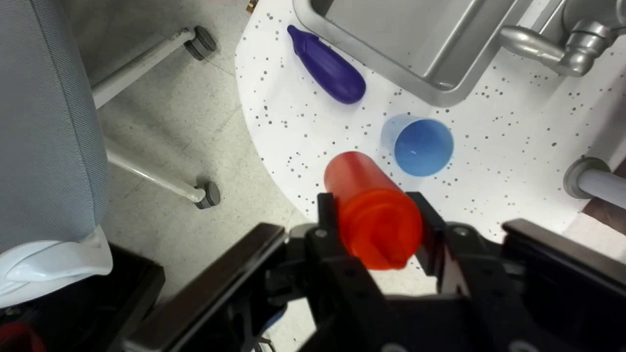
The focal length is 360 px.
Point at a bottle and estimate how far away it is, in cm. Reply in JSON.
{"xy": [357, 173], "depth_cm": 16.8}
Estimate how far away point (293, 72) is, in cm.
32.5
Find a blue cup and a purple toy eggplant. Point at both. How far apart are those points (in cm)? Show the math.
Blue cup: at (425, 147), depth ≈ 28.1 cm
Purple toy eggplant: at (329, 69), depth ≈ 30.4 cm
Gap across the image ≈ 10.1 cm
Depth gap = 30.4 − 28.1 = 2.3 cm
Total distance = √(gap across the image² + depth gap²) = √(10.1² + 2.3²) = 10.4 cm
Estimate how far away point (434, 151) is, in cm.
28.2
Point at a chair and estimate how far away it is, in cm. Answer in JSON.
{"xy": [53, 113], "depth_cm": 43.7}
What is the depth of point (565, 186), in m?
0.363
